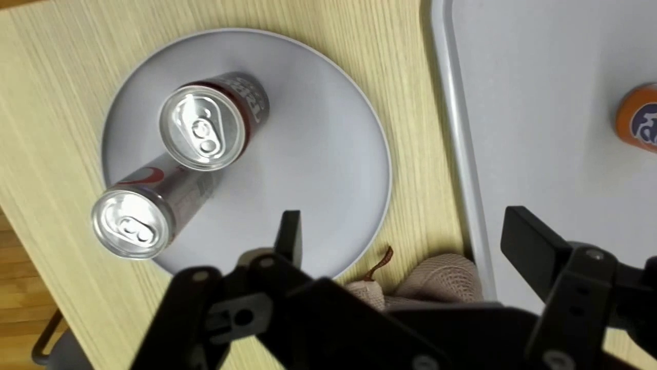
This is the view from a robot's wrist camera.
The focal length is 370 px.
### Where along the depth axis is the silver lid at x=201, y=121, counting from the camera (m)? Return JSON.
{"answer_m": 0.233}

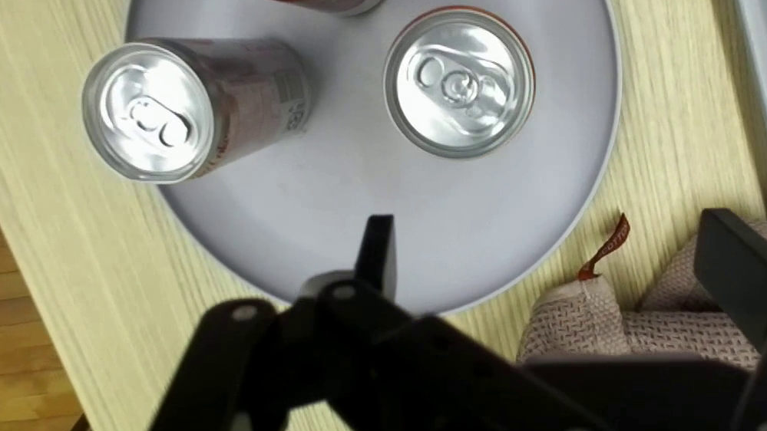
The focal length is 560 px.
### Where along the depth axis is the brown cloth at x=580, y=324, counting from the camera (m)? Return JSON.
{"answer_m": 0.308}

